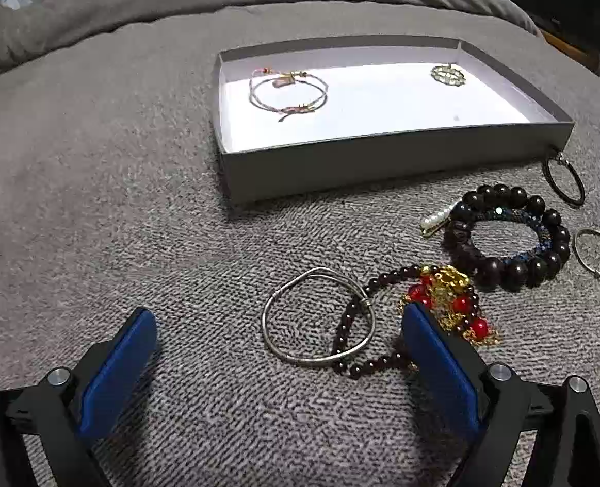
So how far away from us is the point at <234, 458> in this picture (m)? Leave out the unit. 0.09
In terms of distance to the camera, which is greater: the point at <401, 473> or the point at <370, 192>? point at <370, 192>
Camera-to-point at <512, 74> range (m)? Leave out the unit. 0.24
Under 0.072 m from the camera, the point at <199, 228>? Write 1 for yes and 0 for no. 0
